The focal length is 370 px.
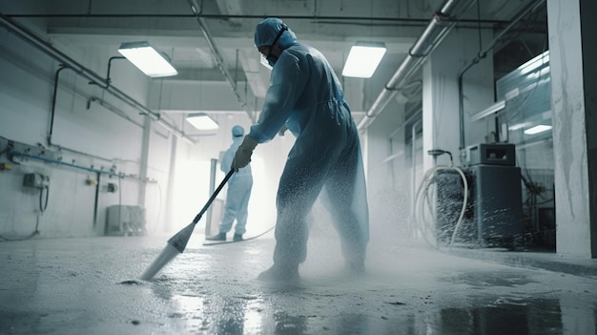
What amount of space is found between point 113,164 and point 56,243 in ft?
9.35

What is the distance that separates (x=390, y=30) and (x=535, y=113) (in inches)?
81.4

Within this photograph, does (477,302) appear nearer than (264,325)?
No

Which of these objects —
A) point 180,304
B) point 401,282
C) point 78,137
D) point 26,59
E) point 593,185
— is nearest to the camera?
point 180,304

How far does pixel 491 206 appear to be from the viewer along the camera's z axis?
3.21 meters

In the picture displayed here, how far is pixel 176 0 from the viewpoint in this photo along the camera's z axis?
4719mm

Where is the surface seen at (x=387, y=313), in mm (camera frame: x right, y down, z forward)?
(217, 356, 906)

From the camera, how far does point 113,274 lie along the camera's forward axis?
4.94ft

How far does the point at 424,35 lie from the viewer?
3.61m

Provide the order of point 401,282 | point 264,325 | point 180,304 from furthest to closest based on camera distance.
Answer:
point 401,282
point 180,304
point 264,325

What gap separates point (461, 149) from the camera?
169 inches

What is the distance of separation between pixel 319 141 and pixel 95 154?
17.2 feet

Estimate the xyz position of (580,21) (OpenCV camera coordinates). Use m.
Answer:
(1.69, -0.88, 2.23)

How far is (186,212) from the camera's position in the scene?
8.98 m

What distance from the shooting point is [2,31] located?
3.86 m

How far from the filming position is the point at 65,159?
195 inches

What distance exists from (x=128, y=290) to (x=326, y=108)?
3.26 feet

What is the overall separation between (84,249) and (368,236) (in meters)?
2.35

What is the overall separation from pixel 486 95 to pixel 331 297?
4194mm

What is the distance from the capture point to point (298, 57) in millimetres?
1537

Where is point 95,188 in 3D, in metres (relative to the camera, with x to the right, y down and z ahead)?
(-3.12, 0.32, 5.72)

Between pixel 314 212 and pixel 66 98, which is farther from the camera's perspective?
pixel 66 98
